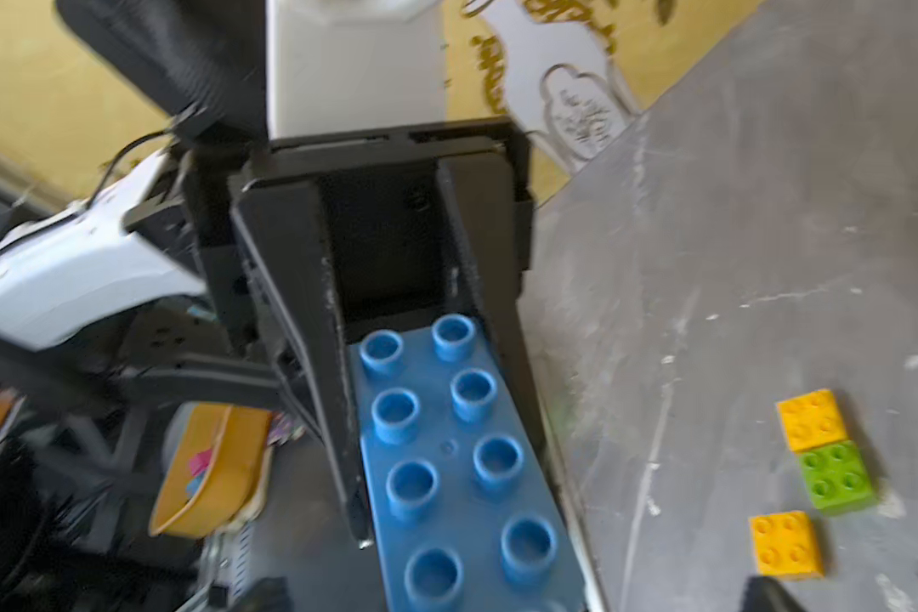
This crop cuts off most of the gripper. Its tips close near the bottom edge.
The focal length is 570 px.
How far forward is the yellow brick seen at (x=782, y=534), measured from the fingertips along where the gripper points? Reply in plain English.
Depth-wise, along the approach, the yellow brick seen at (x=782, y=534) lies in front of the fingers by 18.5cm.
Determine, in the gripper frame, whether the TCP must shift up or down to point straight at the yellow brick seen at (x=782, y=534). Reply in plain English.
In the tool frame, pointing straight at the yellow brick seen at (x=782, y=534) requires the gripper to move down.
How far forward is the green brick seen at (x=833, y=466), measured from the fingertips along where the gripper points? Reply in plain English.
Depth-wise, along the approach, the green brick seen at (x=833, y=466) lies in front of the fingers by 20.3cm.
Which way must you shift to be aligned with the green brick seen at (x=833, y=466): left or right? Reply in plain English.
The side of the gripper that the green brick seen at (x=833, y=466) is on is the right.
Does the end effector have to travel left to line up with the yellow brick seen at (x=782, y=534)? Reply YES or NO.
NO
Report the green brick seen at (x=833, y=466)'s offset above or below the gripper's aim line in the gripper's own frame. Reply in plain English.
For the arm to point straight at the green brick seen at (x=833, y=466), its up/down shift in the gripper's frame is 16.1cm down.
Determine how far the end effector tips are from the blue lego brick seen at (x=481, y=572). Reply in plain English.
Distance from the claw tips to the blue lego brick seen at (x=481, y=572) is estimated at 0.7cm.
